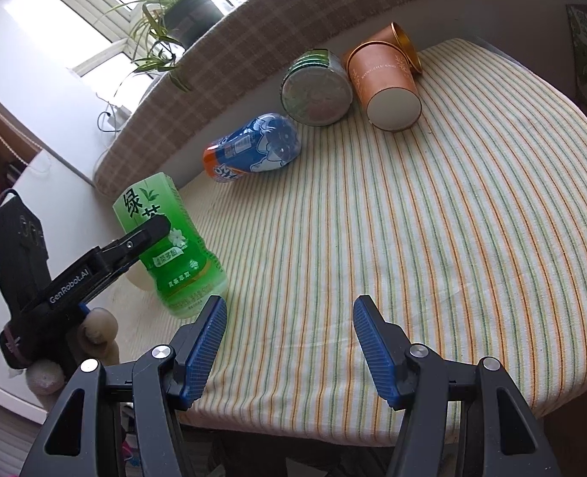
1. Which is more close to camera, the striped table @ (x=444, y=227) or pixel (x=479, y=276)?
pixel (x=479, y=276)
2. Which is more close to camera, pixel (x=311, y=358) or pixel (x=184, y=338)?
pixel (x=184, y=338)
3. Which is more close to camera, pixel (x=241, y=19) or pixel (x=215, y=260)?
pixel (x=215, y=260)
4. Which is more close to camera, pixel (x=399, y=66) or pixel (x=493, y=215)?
pixel (x=493, y=215)
